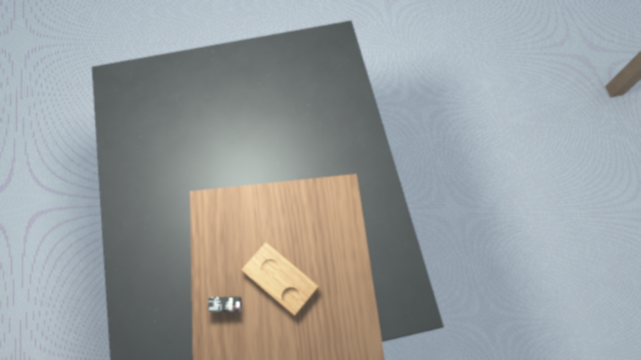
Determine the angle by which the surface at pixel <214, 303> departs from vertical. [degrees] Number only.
90
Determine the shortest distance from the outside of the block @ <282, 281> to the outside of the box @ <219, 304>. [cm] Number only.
4.4
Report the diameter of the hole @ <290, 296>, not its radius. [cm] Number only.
4.0
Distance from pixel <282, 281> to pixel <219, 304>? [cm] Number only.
14.1
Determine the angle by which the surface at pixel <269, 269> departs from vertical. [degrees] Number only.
89
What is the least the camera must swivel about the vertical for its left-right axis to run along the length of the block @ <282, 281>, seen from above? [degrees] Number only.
39
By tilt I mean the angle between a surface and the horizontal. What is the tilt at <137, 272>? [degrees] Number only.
0
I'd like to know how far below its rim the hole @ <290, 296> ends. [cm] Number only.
0.9
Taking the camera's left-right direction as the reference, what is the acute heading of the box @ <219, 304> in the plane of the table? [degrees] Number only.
2
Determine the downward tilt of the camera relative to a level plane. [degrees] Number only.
69
